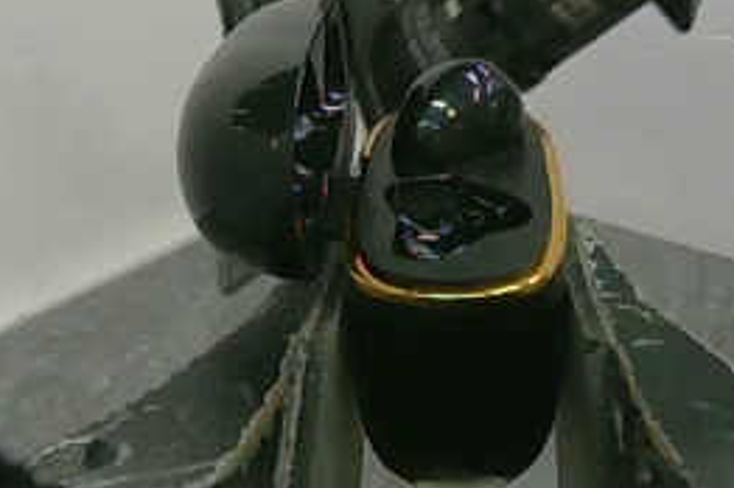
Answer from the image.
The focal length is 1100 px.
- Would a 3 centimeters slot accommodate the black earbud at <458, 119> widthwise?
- yes
